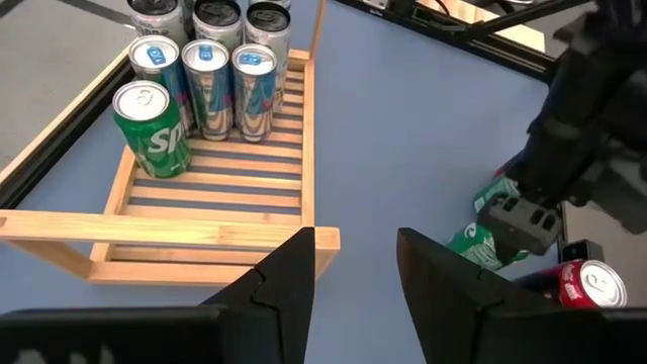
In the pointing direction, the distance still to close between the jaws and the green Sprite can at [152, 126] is 24.4 cm.
